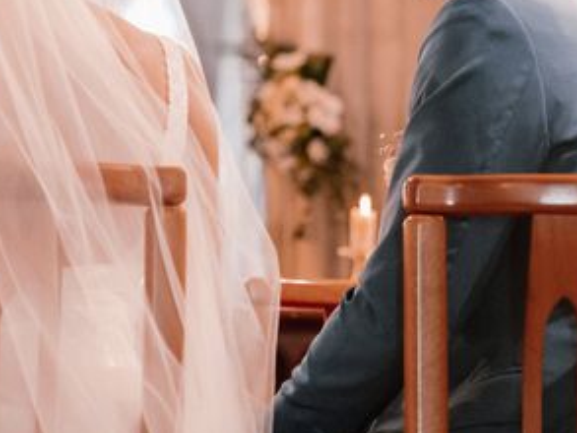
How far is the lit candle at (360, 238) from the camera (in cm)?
659.8
